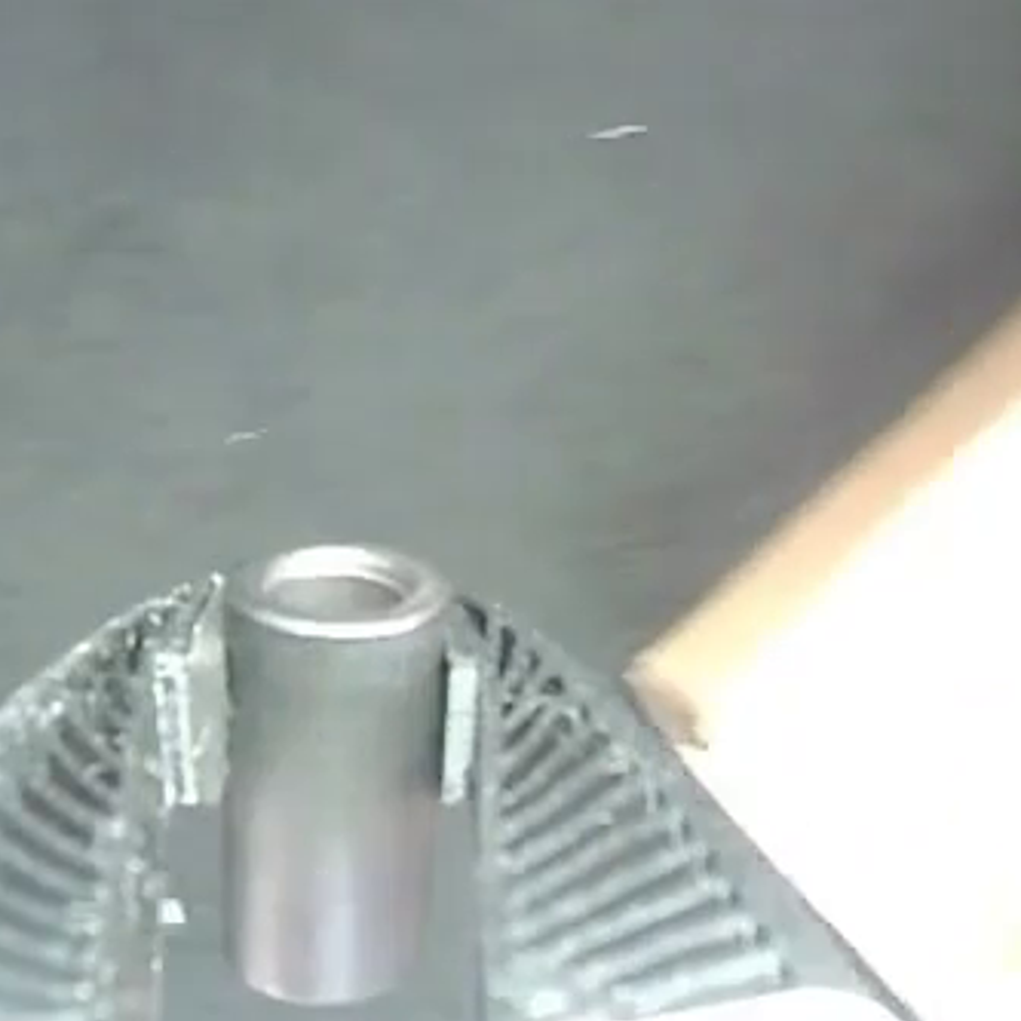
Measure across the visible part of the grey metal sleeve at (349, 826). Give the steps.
Real size ~ 4.2 cm
Edges: (347, 1004), (353, 547)
Size in pixels = sqrt((353 - 347)**2 + (1004 - 547)**2) = 457 px
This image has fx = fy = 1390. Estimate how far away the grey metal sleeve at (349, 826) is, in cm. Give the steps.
Depth = focal length * real size / size in pixels = 1390 * 4.2 / 457 = 12.8 cm
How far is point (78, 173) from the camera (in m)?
0.211
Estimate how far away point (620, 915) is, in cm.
9.2
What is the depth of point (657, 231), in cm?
21.4
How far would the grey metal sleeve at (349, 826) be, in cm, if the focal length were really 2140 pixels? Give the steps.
Depth = focal length * real size / size in pixels = 2140 * 4.2 / 457 = 19.7 cm
